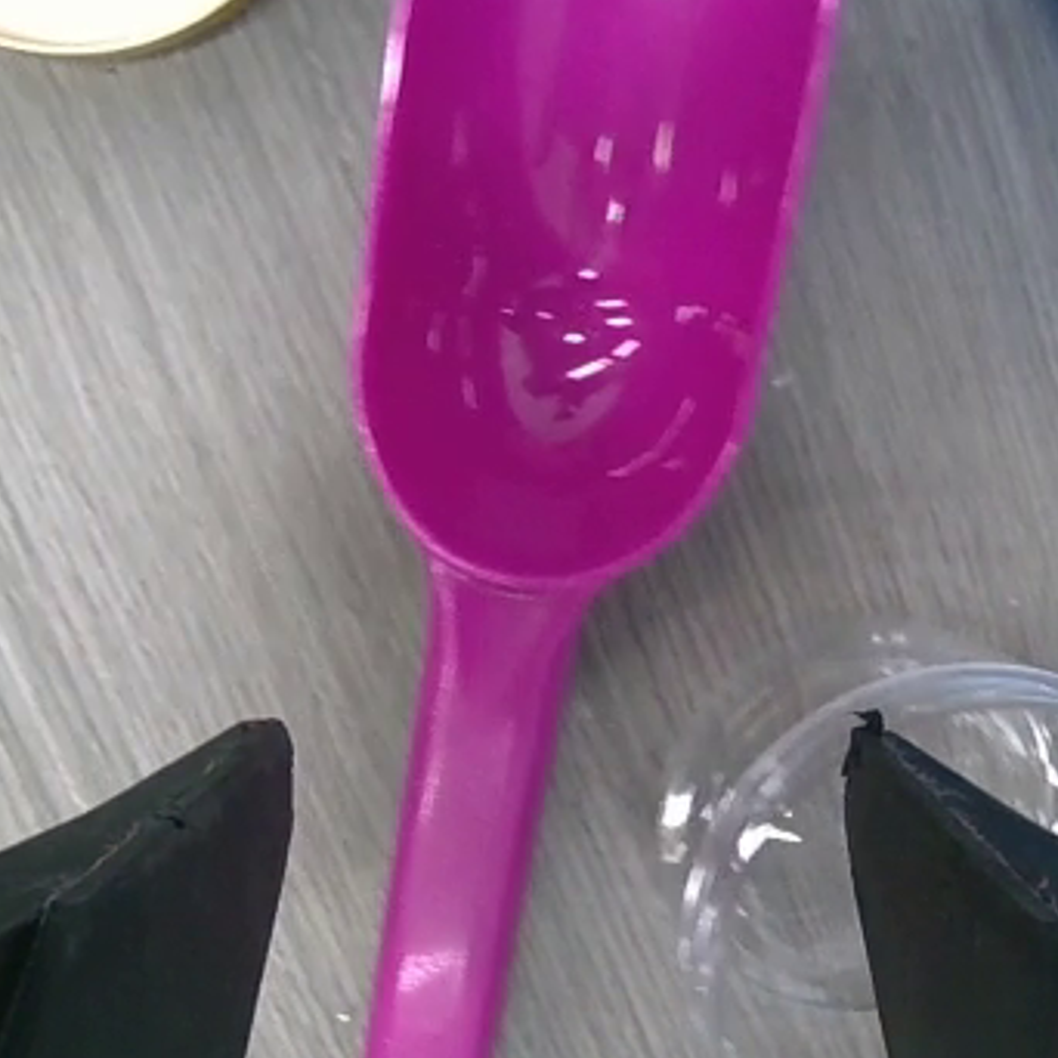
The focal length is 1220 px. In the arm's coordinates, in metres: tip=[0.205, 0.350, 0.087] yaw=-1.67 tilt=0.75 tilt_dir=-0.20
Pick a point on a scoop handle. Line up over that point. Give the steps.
Scoop handle: pixel (502, 645)
Going straight down, the gripper lands at: (546, 704)
Error right in the image ≈ -0.007 m
Error up in the image ≈ 0.010 m
Image right, in the arm's axes = (cos(yaw), sin(yaw)) = (cos(-1.67), sin(-1.67)) = (-0.099, -0.995)
Image up, in the arm's axes = (-sin(yaw), cos(yaw)) = (0.995, -0.099)
Move = error right * image right + error up * image up = -0.007 * (-0.099, -0.995) + 0.010 * (0.995, -0.099) = (0.011, 0.006) m
New position = tip + move = (0.205, 0.350) + (0.011, 0.006) = (0.216, 0.356) m
Distance to move = sqrt(0.011^2 + 0.006^2) = 0.013 m
Lined up to begin with (within 0.02 m)? 0.013 < 0.02, so yes
